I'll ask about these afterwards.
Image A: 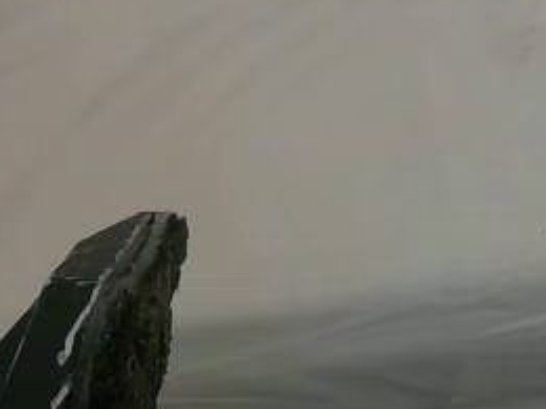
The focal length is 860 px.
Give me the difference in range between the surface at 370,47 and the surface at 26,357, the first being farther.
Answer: By about 36.9 cm.
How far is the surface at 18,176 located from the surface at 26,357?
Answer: I get 35.5 cm.
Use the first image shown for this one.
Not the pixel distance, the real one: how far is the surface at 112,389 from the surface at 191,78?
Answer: They're about 36.9 cm apart.
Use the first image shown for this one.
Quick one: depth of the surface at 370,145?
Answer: Looks like 42.6 cm.
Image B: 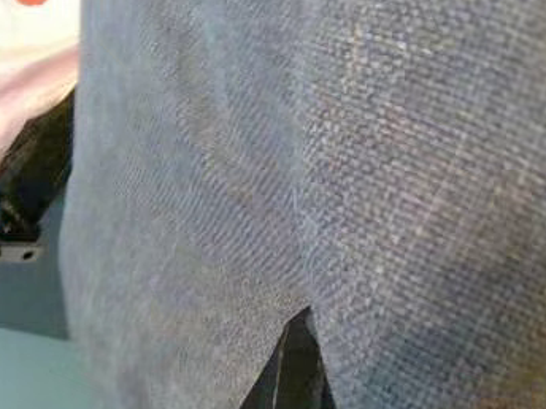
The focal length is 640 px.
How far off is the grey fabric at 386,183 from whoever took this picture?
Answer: Its depth is about 6.1 cm.
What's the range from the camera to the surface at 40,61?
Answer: I'd say 43.4 cm.
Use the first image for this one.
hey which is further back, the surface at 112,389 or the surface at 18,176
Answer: The surface at 18,176.
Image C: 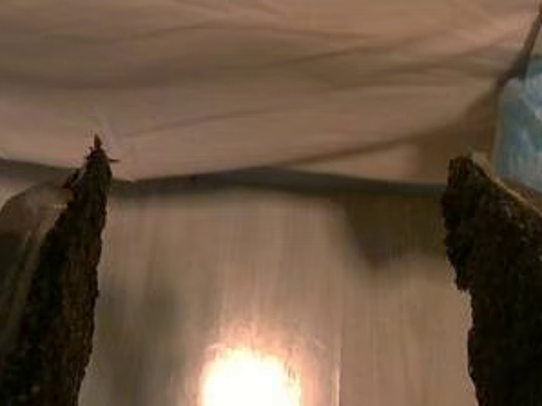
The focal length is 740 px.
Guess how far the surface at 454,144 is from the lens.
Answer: Its depth is about 44.6 cm.
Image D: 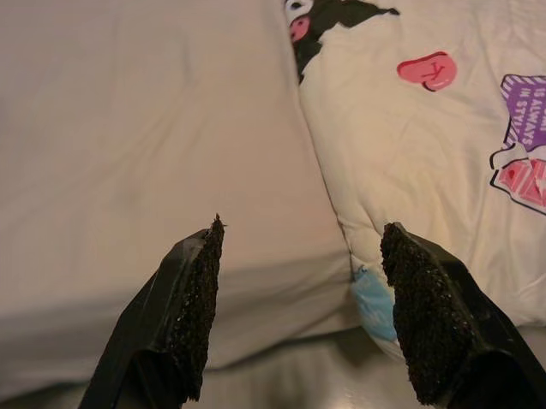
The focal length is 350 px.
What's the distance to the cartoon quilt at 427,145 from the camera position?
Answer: Roughly 37.9 cm.
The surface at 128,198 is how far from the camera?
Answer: Looks like 46.3 cm.
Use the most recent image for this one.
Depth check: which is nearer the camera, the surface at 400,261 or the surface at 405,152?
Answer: The closer one is the surface at 400,261.
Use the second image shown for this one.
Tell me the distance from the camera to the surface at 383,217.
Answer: Approximately 6.1 cm.
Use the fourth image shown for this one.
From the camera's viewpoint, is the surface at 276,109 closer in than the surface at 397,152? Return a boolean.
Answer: false
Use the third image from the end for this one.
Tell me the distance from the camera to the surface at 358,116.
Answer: Maybe 6.4 cm.
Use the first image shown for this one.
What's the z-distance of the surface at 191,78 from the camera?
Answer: 44.4 cm.
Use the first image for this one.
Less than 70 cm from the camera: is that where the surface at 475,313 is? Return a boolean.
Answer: true
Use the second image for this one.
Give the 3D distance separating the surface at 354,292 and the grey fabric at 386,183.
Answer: About 1.1 cm apart.
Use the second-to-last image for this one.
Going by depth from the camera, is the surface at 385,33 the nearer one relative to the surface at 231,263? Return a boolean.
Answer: true
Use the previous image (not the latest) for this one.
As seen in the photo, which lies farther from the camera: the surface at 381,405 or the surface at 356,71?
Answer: the surface at 381,405
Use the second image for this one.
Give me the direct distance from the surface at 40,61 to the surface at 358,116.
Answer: Best guess: 41.0 cm.
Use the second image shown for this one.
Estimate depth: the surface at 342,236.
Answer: Roughly 6.4 cm from the viewpoint.
